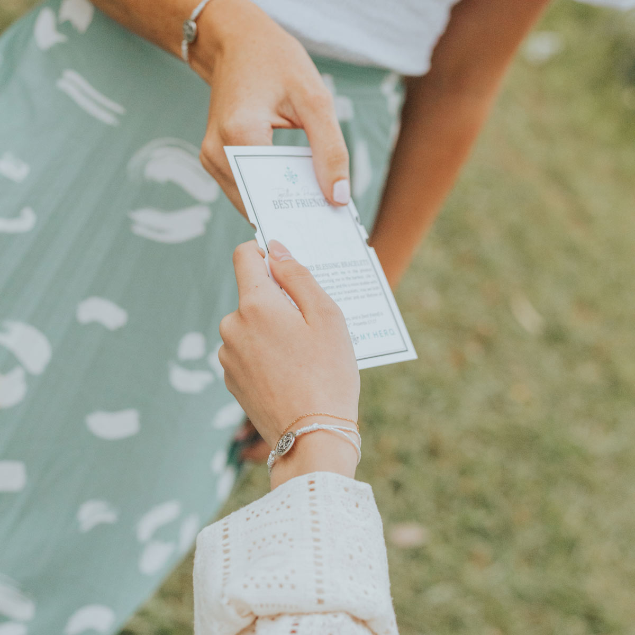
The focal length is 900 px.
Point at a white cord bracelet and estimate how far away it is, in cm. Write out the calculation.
Position in the image: (312, 428)
Edge pixels: (269, 453), (358, 432)
Size in pixels = √((358 - 269)² + (453 - 432)²) = 91 px
Real size ≈ 5.1 cm
Distance = focal length × real size / size in pixels = 900 × 5.1 / 91 = 50.4 cm
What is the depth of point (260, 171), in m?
0.57
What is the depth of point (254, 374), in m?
0.52
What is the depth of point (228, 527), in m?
0.49
